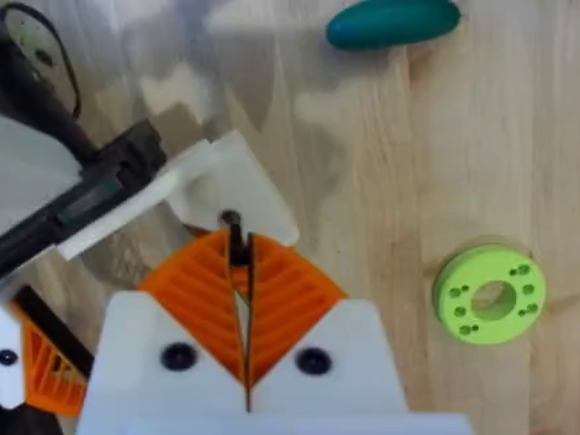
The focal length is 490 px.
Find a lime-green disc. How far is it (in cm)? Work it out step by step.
Pixel: (490, 322)
Opposite edges: (432, 294), (544, 294)
Size in the image = 544 - 432 = 112 px
Actual size ≈ 9.0 cm
Depth = focal length * actual size / size in the image = 490 * 9.0 / 112 = 39.4 cm
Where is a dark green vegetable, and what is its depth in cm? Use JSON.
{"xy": [380, 24], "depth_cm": 32.2}
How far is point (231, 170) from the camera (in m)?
0.205
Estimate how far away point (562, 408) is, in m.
0.470
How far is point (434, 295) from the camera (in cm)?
42.3
